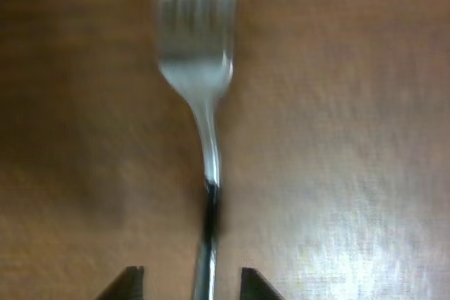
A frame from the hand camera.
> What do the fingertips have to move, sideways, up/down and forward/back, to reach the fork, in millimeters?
Approximately 2 millimeters right, 73 millimeters up and 26 millimeters forward.
